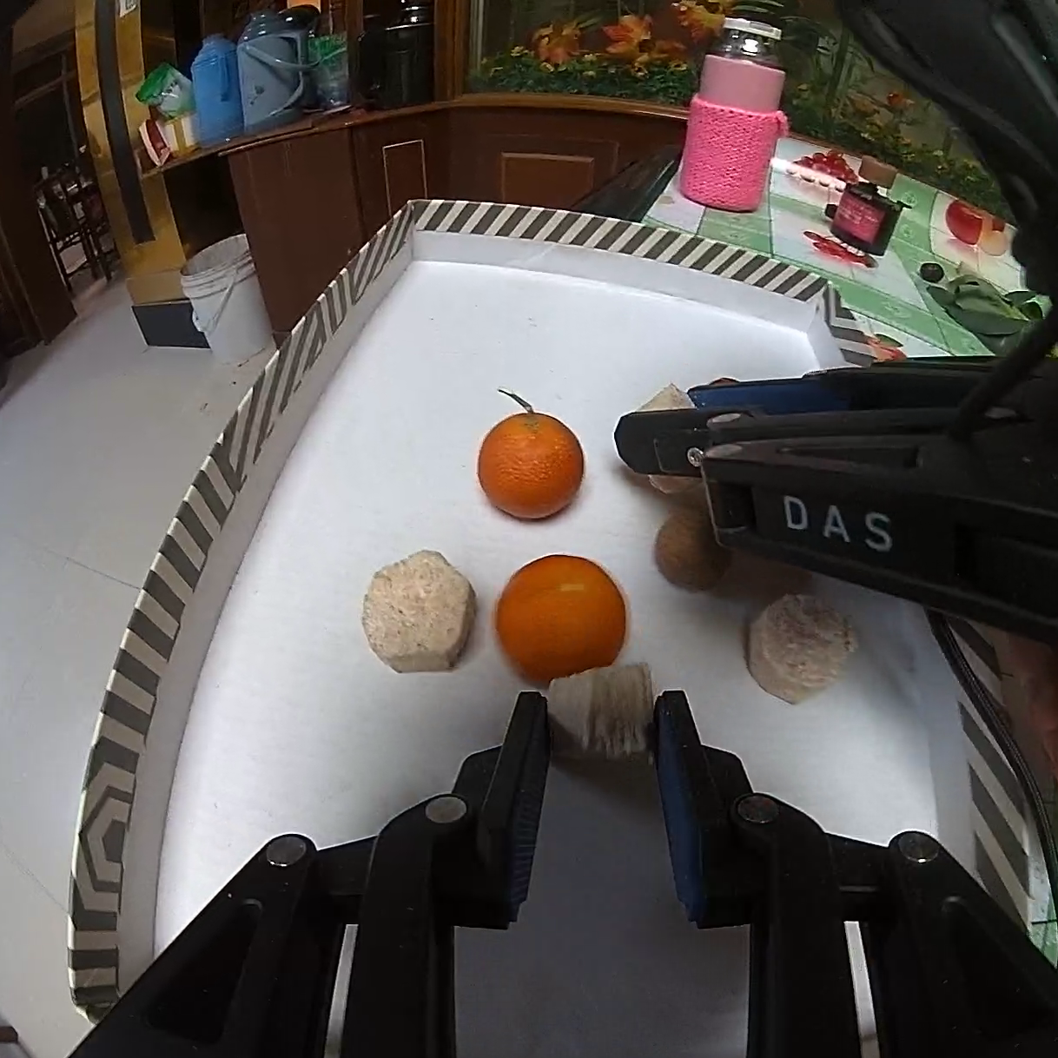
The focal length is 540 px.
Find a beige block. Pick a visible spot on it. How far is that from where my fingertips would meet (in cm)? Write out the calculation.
Where the fingertips would meet: at (599, 709), depth ≈ 13.1 cm
Beige block: at (605, 713), depth ≈ 11.0 cm
Forward = object depth - fingertip depth = 11.0 - 13.1 = -2.1 cm
Right of the fingertips ≈ 0.1 cm
Down from the fingertips ≈ -0.4 cm
Total distance = √(forward² + right² + down²) = √((-2.1)² + 0.1² + (-0.4)²) = 2.1 cm
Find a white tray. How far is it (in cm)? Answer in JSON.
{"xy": [322, 322], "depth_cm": 15.7}
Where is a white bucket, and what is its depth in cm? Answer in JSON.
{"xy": [222, 296], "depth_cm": 116.7}
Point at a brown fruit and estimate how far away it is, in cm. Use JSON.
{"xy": [689, 557], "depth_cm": 14.6}
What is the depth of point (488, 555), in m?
0.154
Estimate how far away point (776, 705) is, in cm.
14.2
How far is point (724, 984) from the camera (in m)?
0.099
